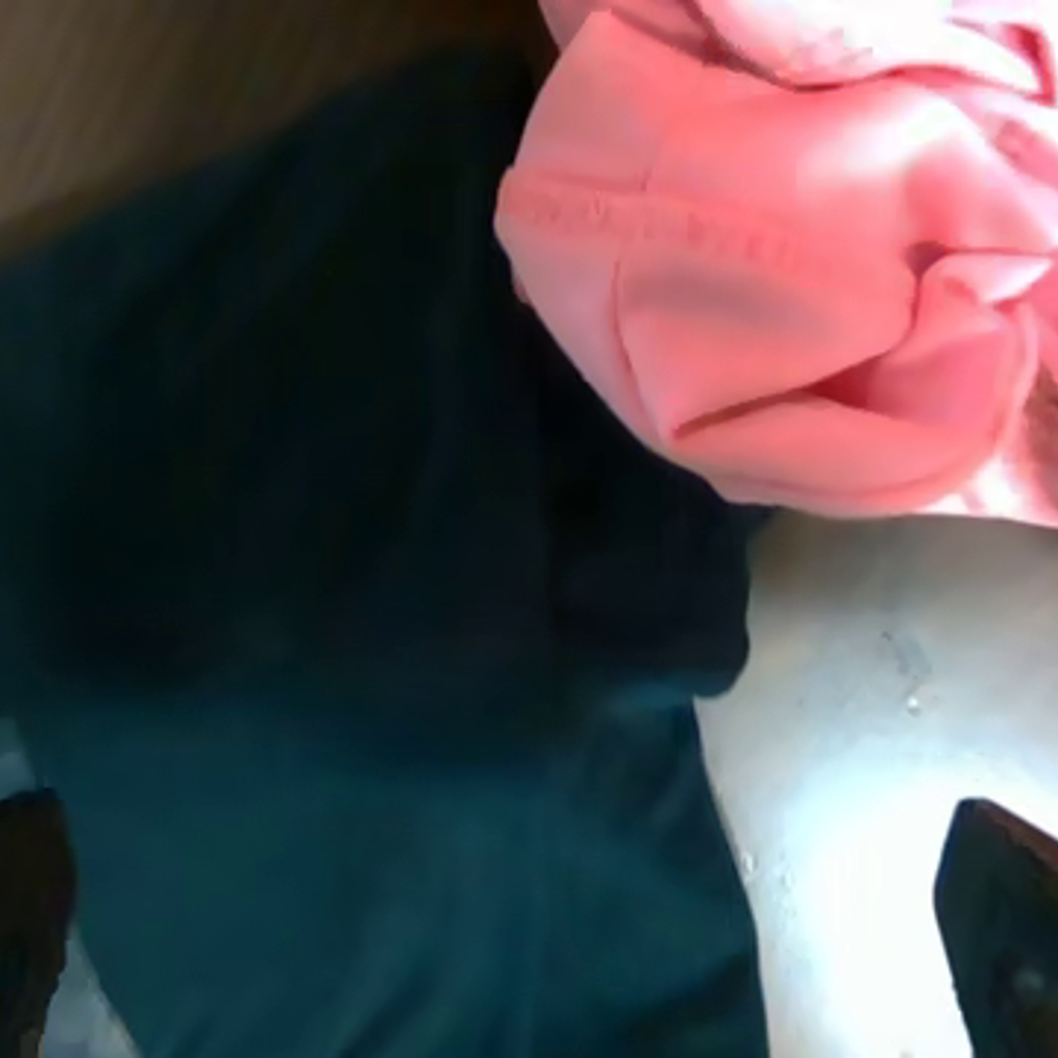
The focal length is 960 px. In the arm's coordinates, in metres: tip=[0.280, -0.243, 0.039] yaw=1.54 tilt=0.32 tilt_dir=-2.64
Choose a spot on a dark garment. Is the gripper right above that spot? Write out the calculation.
Dark garment: pixel (210, 504)
Going straight down, the gripper lands at: (559, 712)
Error right in the image ≈ -0.055 m
Error up in the image ≈ 0.029 m
Image right, in the arm's axes = (cos(yaw), sin(yaw)) = (cos(1.54), sin(1.54)) = (0.031, 1.000)
Image up, in the arm's axes = (-sin(yaw), cos(yaw)) = (-1.000, 0.031)
Move = error right × image right + error up × image up = -0.055 × (0.031, 1.000) + 0.029 × (-1.000, 0.031) = (-0.031, -0.054) m
New position = tip + move = (0.280, -0.243) + (-0.031, -0.054) = (0.249, -0.297) m
Length of the move = √((-0.031)² + (-0.054)²) = 0.062 m
Lined up (within 0.02 m)? 0.062 ≥ 0.02, so no
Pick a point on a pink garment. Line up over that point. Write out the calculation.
Pink garment: pixel (941, 283)
Going straight down, the gripper lands at: (559, 712)
Error right in the image ≈ 0.040 m
Error up in the image ≈ 0.057 m
Image right, in the arm's axes = (cos(yaw), sin(yaw)) = (cos(1.54), sin(1.54)) = (0.031, 1.000)
Image up, in the arm's axes = (-sin(yaw), cos(yaw)) = (-1.000, 0.031)
Move = error right × image right + error up × image up = 0.040 × (0.031, 1.000) + 0.057 × (-1.000, 0.031) = (-0.056, 0.042) m
New position = tip + move = (0.280, -0.243) + (-0.056, 0.042) = (0.224, -0.201) m
Length of the move = √((-0.056)² + 0.042²) = 0.070 m
Lined up before the move (within 0.02 m)? 0.070 ≥ 0.02, so no
